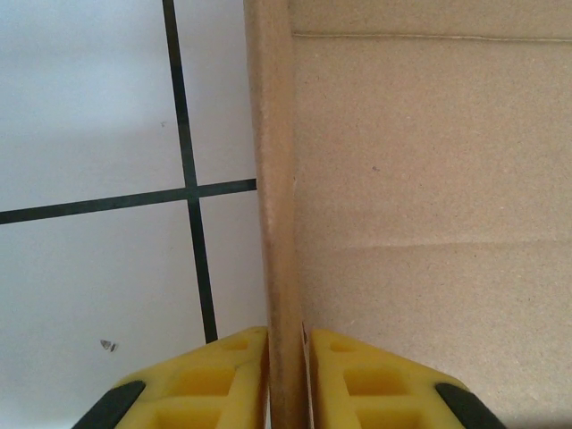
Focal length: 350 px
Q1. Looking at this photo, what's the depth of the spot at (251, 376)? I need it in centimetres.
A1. 7 centimetres

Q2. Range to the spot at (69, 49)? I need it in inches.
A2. 5 inches

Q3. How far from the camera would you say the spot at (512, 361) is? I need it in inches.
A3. 5 inches

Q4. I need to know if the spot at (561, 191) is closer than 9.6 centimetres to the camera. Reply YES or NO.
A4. NO

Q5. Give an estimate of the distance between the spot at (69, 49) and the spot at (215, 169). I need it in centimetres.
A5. 6 centimetres

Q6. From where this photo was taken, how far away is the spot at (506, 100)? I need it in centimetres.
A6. 13 centimetres

